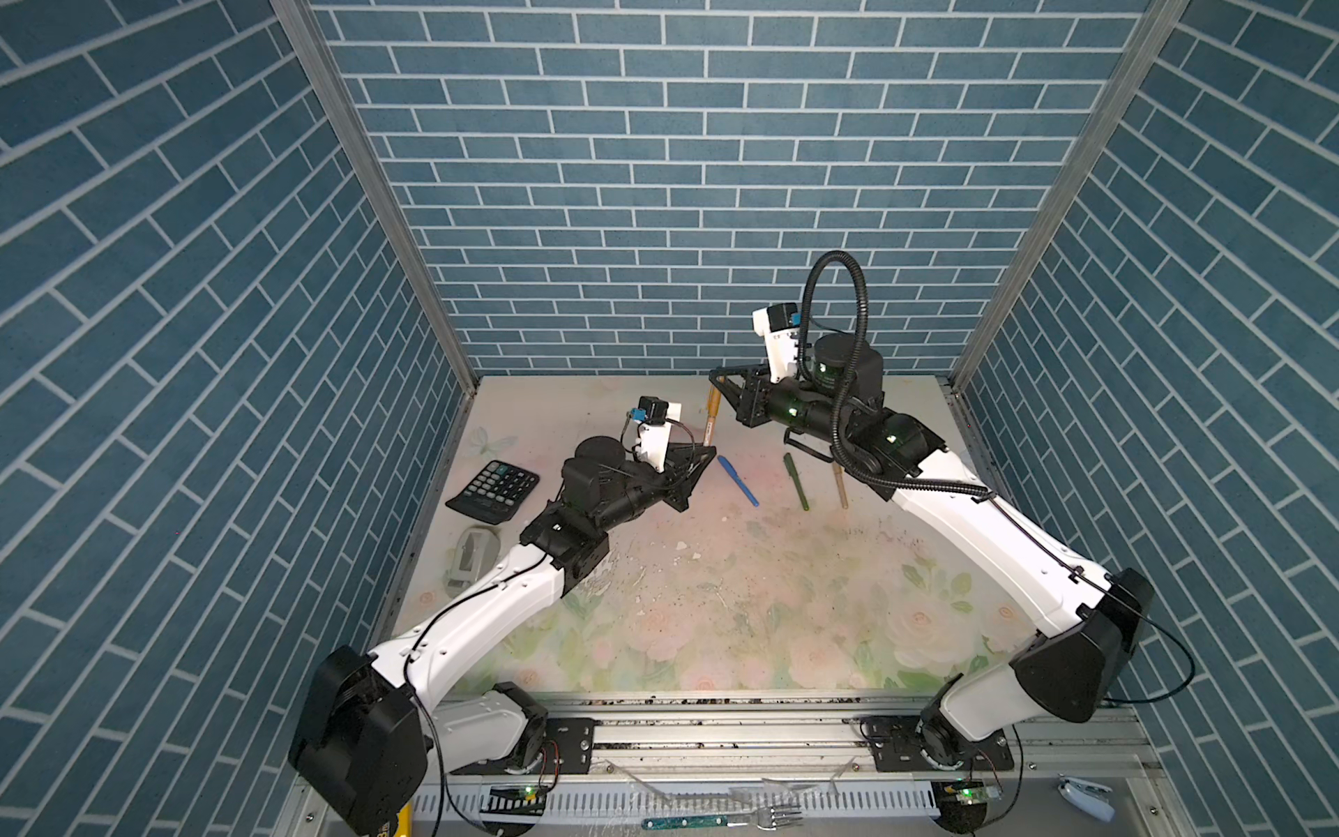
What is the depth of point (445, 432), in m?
1.18
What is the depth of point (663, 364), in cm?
123.5
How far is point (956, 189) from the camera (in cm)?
92.6
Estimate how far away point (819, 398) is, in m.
0.56
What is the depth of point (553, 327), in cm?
115.1
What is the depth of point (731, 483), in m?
1.06
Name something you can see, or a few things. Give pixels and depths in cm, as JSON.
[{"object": "blue pen cap", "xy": [726, 464], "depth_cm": 107.8}, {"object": "green pen", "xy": [802, 492], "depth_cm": 103.5}, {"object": "black calculator", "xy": [495, 494], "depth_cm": 100.6}]
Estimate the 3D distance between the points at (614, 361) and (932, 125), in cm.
77.9
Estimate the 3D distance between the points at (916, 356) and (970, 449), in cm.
25.1
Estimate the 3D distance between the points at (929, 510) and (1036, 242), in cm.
75.8
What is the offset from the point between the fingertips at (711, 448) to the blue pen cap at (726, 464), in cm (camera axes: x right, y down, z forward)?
4.1, 4.9, 34.5
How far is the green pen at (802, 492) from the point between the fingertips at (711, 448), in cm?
37.1
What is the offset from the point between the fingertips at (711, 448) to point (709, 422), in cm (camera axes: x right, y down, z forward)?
-0.4, -3.8, -2.4
